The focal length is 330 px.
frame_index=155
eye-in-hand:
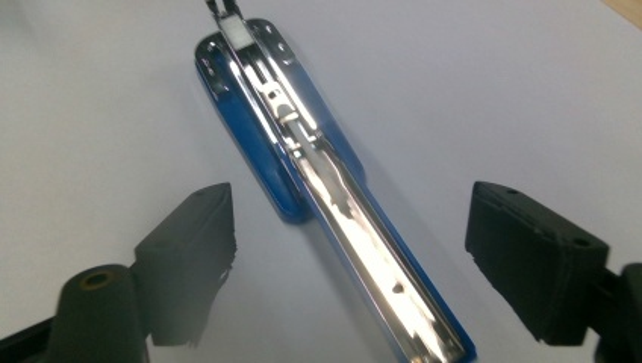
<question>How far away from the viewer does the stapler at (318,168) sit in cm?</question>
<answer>14</answer>
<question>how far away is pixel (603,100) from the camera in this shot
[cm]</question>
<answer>18</answer>
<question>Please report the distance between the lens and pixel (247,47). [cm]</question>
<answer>17</answer>
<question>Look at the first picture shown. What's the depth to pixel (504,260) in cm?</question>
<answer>8</answer>
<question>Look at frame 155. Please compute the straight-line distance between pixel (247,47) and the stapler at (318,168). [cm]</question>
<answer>8</answer>
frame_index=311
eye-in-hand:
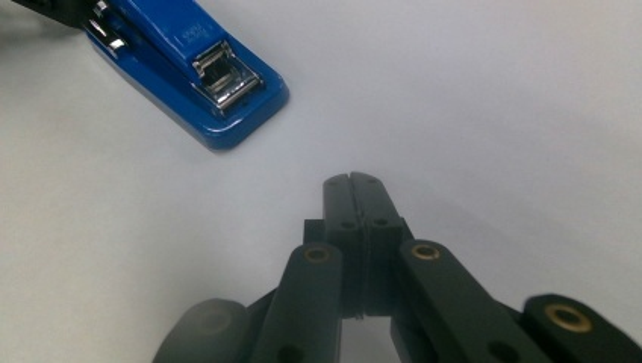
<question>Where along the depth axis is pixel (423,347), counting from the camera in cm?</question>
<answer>6</answer>
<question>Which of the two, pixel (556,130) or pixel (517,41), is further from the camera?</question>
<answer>pixel (517,41)</answer>
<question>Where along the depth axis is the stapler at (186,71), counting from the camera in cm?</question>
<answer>14</answer>
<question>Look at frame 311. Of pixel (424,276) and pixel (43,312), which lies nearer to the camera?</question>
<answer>pixel (424,276)</answer>
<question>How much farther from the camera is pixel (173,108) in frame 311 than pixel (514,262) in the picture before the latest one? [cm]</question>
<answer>8</answer>
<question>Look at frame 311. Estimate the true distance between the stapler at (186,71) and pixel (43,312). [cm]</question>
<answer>11</answer>
